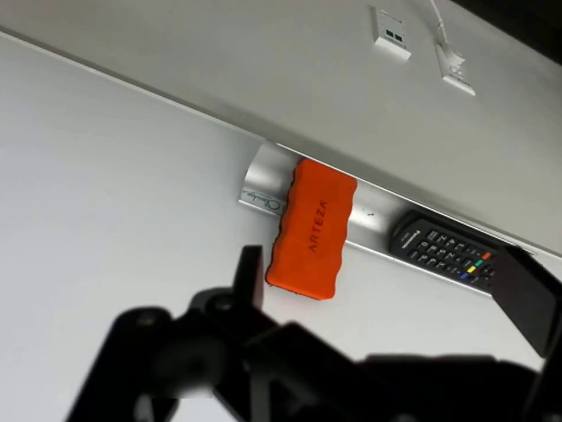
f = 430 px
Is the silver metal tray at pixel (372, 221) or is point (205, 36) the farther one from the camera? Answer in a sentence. Of the silver metal tray at pixel (372, 221) and point (205, 36), the one with the larger depth is point (205, 36).
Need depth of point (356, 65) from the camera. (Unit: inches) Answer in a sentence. Relative to the camera, point (356, 65) sits at a depth of 23.8 inches.
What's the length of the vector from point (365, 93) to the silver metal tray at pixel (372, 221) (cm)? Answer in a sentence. The straight-line distance between point (365, 93) and the silver metal tray at pixel (372, 221) is 23.3 centimetres.
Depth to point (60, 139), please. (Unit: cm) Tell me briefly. Point (60, 139) appears at a camera distance of 35.2 centimetres.
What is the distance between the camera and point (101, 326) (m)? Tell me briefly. The distance from the camera to point (101, 326) is 0.312 metres.
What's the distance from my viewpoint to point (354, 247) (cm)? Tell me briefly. Point (354, 247) sits 41.2 centimetres from the camera.
